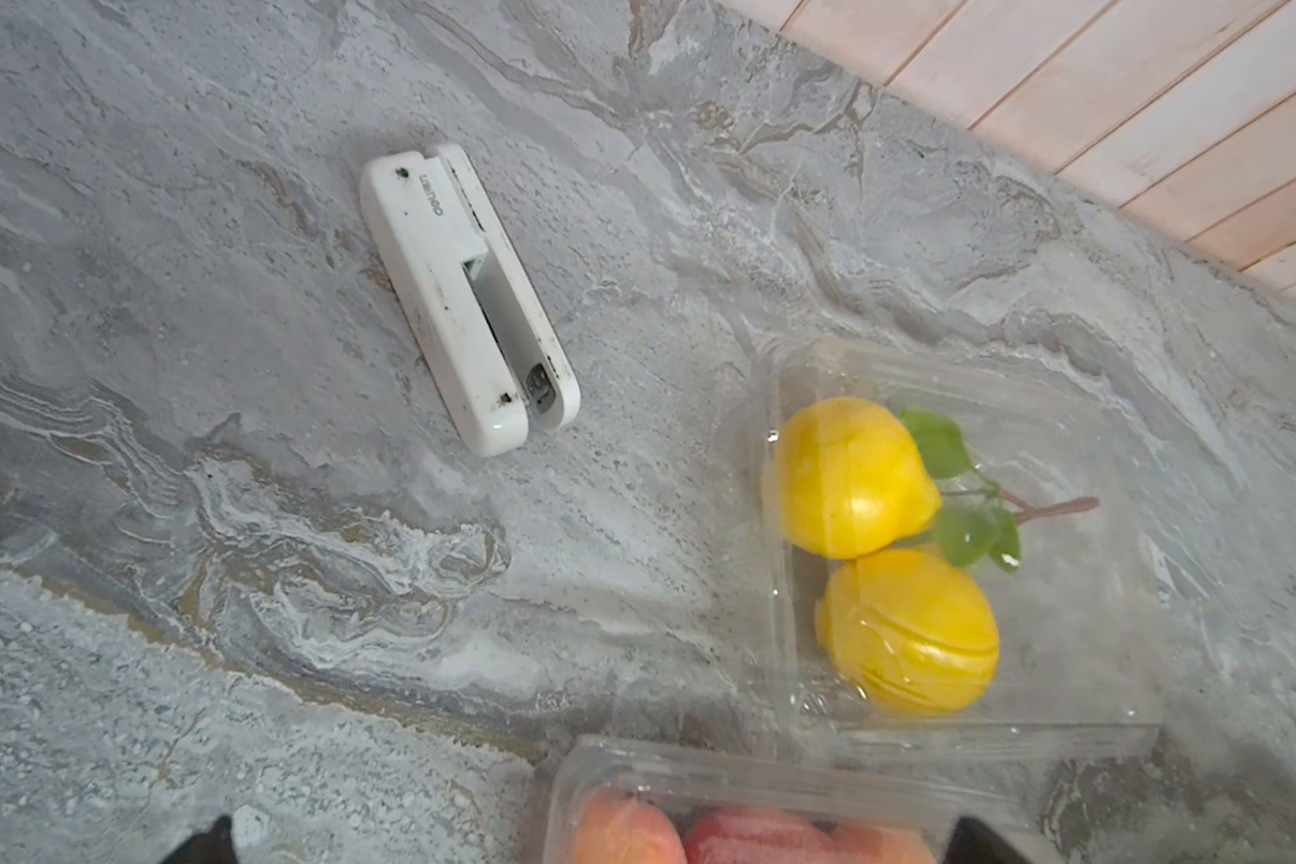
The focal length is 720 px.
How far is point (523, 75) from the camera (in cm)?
31.8
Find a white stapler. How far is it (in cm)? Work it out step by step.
Pixel: (464, 289)
Endpoints: (399, 154), (527, 427)
Size in pixels = √((527 - 399)² + (427 - 154)²) = 302 px
Real size ≈ 10.0 cm
Depth = focal length · real size / size in pixels = 720 · 10.0 / 302 = 23.8 cm
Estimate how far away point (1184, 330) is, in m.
0.47
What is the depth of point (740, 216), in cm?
34.4
